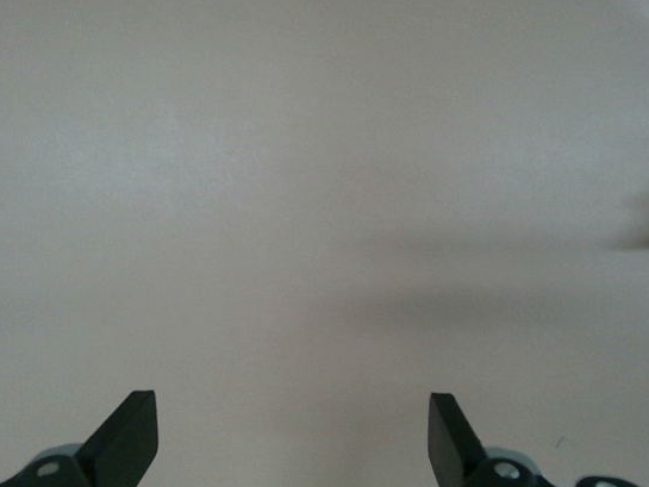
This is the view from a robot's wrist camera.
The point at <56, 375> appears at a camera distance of 60 centimetres.
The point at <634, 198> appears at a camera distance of 62 centimetres.
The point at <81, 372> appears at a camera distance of 61 centimetres.
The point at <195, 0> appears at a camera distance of 57 centimetres.
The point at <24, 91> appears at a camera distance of 57 centimetres.
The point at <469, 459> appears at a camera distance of 11 centimetres.
